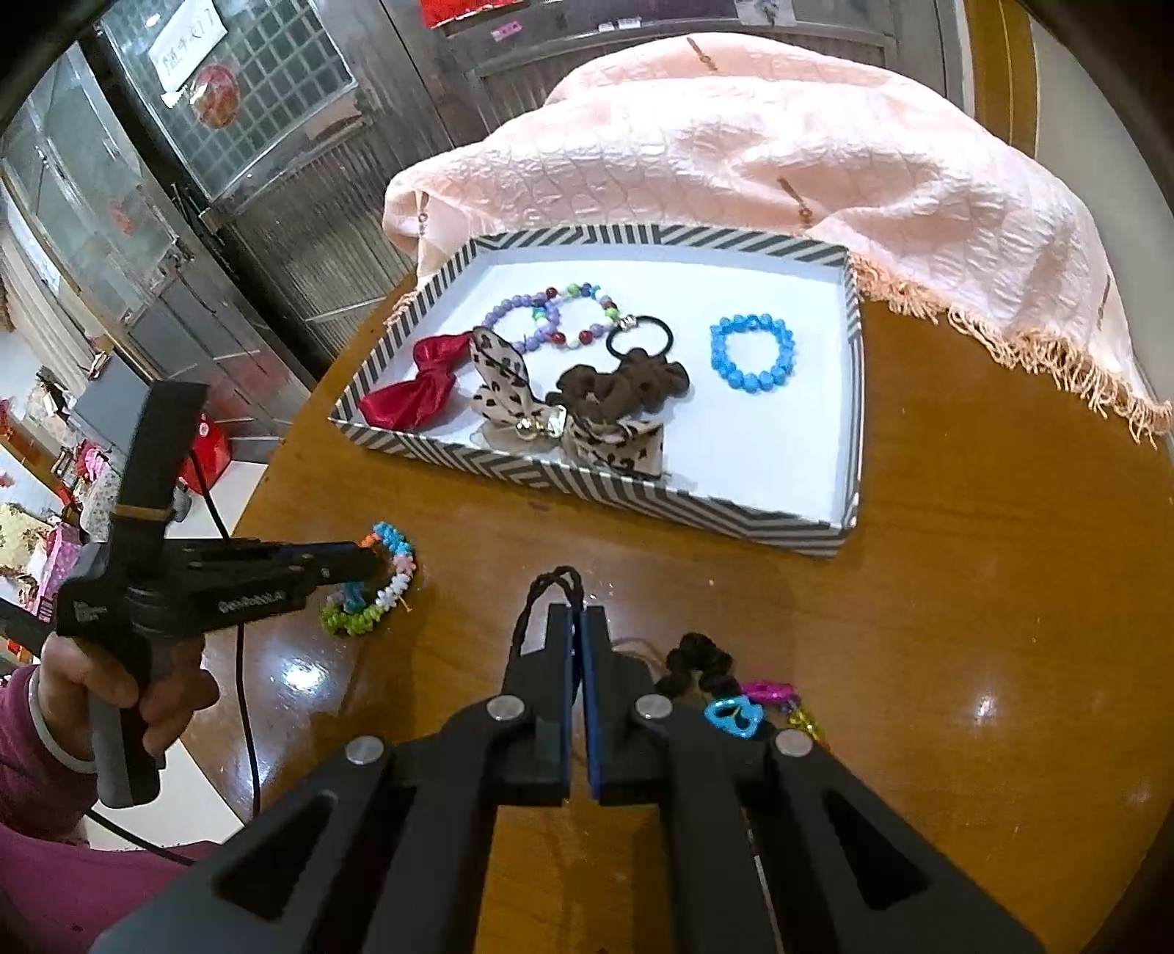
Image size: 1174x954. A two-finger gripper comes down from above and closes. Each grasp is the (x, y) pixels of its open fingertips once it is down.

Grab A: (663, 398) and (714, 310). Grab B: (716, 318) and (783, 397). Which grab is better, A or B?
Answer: B

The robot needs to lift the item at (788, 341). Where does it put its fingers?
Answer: [[695, 360], [806, 343]]

